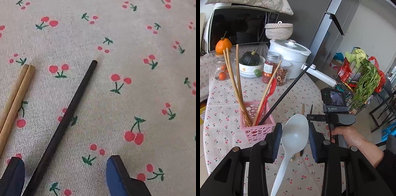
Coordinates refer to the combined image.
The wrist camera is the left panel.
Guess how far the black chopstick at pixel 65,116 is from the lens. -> That's 13.1 cm.
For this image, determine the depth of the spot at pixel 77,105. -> Close to 13.5 cm.
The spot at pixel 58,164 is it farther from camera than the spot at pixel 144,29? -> no
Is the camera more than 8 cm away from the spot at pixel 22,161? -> yes
